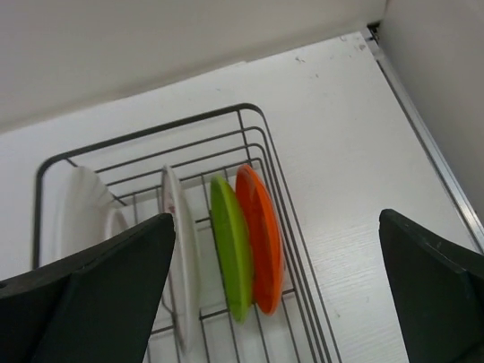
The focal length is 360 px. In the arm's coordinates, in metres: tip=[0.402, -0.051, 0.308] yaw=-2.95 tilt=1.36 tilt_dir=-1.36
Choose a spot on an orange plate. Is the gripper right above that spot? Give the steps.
Orange plate: pixel (254, 197)
Spot straight below the gripper: (305, 304)
Offset right in the image ≈ -0.040 m
Offset up in the image ≈ 0.079 m
Image right, in the arm's axes = (cos(yaw), sin(yaw)) = (cos(-2.95), sin(-2.95)) = (-0.982, -0.190)
Image up, in the arm's axes = (-sin(yaw), cos(yaw)) = (0.190, -0.982)
Move = offset right × image right + offset up × image up = -0.040 × (-0.982, -0.190) + 0.079 × (0.190, -0.982) = (0.054, -0.070) m
Goal = tip + move = (0.402, -0.051) + (0.054, -0.070) = (0.456, -0.121) m
Distance to move = √(0.054² + (-0.070)²) = 0.088 m
Lined up (within 0.02 m)? 0.088 ≥ 0.02, so no
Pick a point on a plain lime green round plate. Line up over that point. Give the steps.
Plain lime green round plate: pixel (229, 226)
Spot straight below the gripper: (305, 304)
Offset right in the image ≈ -0.060 m
Offset up in the image ≈ 0.050 m
Image right, in the arm's axes = (cos(yaw), sin(yaw)) = (cos(-2.95), sin(-2.95)) = (-0.982, -0.190)
Image up, in the arm's axes = (-sin(yaw), cos(yaw)) = (0.190, -0.982)
Move = offset right × image right + offset up × image up = -0.060 × (-0.982, -0.190) + 0.050 × (0.190, -0.982) = (0.068, -0.038) m
Goal = tip + move = (0.402, -0.051) + (0.068, -0.038) = (0.470, -0.089) m
Distance to move = √(0.068² + (-0.038)²) = 0.078 m
Already lined up (within 0.02 m)? 0.078 ≥ 0.02, so no
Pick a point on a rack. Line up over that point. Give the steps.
Rack: pixel (288, 347)
Spot straight below the gripper: (305, 304)
Offset right in the image ≈ -0.021 m
Offset up in the image ≈ -0.043 m
Image right, in the arm's axes = (cos(yaw), sin(yaw)) = (cos(-2.95), sin(-2.95)) = (-0.982, -0.190)
Image up, in the arm's axes = (-sin(yaw), cos(yaw)) = (0.190, -0.982)
Move = offset right × image right + offset up × image up = -0.021 × (-0.982, -0.190) + (-0.043) × (0.190, -0.982) = (0.012, 0.046) m
Goal = tip + move = (0.402, -0.051) + (0.012, 0.046) = (0.414, -0.005) m
Distance to move = √(0.012² + 0.046²) = 0.048 m
Already lined up (within 0.02 m)? 0.048 ≥ 0.02, so no
